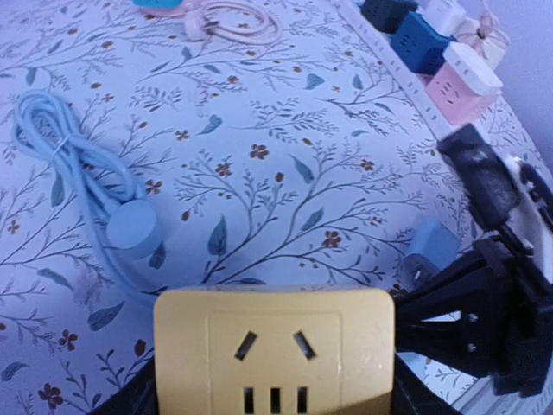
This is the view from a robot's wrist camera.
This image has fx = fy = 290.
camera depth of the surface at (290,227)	22.7 cm.
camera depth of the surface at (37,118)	21.5 cm.
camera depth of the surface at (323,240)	22.8 cm.
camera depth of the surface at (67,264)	17.6 cm.
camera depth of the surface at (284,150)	25.7 cm.
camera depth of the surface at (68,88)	23.7 cm.
